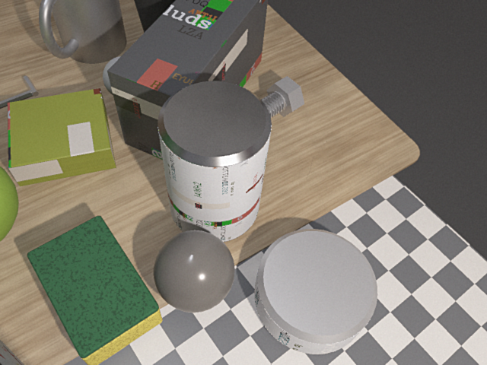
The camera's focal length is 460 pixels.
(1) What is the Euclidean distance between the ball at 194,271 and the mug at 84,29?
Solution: approximately 27.9cm
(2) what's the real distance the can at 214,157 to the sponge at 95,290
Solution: approximately 12.3cm
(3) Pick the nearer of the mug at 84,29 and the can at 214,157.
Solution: the can
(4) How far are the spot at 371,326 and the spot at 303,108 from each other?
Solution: approximately 21.8cm
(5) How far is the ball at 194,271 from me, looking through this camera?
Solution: approximately 29.6cm
